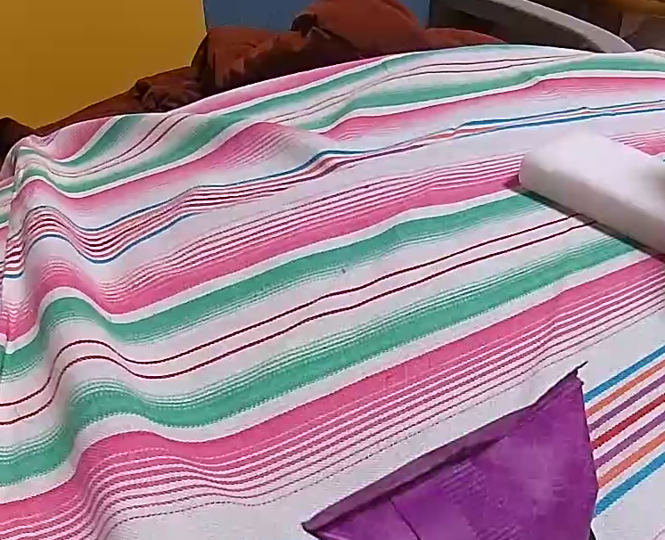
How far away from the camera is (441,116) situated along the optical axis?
0.302 meters

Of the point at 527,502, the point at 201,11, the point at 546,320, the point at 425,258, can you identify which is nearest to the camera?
the point at 527,502

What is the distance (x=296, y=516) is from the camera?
0.122 m

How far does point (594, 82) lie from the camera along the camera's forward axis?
0.354 meters

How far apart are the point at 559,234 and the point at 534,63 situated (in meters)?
0.221

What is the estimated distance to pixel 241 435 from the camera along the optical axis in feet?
0.471

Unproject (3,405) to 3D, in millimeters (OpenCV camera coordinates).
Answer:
(-111, 36, 154)

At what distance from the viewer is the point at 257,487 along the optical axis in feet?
0.423

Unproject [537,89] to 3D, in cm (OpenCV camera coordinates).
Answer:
(12.9, -12.7, 33.9)

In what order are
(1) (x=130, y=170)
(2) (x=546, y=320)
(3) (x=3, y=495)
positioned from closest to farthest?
(3) (x=3, y=495) < (2) (x=546, y=320) < (1) (x=130, y=170)

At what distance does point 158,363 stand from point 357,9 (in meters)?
0.343

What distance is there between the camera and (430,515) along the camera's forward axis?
7.0 centimetres

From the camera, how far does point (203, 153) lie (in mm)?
281

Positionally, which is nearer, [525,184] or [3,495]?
[3,495]

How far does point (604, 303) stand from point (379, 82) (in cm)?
21.8

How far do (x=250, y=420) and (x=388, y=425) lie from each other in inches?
1.52

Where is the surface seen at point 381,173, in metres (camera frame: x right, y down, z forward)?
(0.021, -0.045, 0.251)

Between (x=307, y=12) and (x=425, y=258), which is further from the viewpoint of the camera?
(x=307, y=12)

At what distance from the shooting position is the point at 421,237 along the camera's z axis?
21.1 cm

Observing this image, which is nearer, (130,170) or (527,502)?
(527,502)

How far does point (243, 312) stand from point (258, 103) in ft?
0.631

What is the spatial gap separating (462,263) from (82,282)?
0.465 feet

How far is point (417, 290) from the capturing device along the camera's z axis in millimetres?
186
